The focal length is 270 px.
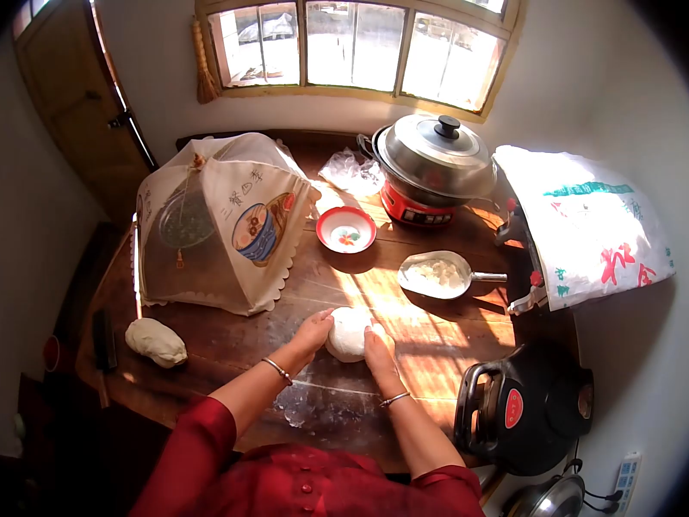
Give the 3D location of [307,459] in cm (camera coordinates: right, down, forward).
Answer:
(-4.9, 28.6, 29.5)

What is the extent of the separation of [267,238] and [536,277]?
63.2cm

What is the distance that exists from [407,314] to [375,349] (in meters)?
0.17

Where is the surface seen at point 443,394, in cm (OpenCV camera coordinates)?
(23.2, 30.7, 51.9)

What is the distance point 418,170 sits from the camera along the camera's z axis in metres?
0.64

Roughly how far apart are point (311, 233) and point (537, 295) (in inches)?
24.01

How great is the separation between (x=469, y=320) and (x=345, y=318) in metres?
0.33

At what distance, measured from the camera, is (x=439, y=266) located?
670mm

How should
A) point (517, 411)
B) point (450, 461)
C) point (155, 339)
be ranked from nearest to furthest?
point (450, 461)
point (517, 411)
point (155, 339)

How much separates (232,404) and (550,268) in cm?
57.3

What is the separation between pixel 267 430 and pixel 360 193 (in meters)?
0.69

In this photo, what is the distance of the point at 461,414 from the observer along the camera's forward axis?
0.42 m

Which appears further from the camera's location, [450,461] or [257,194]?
[257,194]

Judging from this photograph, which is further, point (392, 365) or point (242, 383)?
point (392, 365)

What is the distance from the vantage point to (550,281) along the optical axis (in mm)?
381

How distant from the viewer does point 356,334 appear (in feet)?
1.72

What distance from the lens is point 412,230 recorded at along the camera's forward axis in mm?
743

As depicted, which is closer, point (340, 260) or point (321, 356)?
point (321, 356)

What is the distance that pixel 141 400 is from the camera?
0.42 meters

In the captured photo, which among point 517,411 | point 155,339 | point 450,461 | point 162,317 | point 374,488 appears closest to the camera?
point 374,488

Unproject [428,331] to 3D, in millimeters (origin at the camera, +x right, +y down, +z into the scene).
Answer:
(202, 171, 595)

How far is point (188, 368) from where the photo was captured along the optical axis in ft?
1.62

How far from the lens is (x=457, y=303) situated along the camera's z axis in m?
0.64
